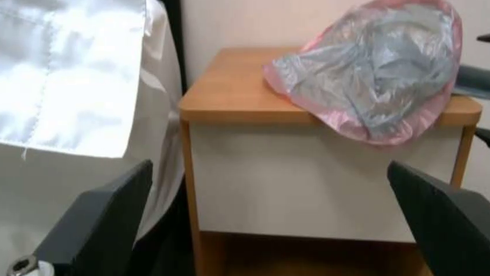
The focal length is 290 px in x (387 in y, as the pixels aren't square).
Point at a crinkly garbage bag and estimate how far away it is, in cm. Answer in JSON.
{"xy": [376, 75], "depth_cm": 36.4}
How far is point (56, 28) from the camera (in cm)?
13.2
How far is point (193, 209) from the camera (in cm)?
46.0
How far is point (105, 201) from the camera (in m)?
0.089
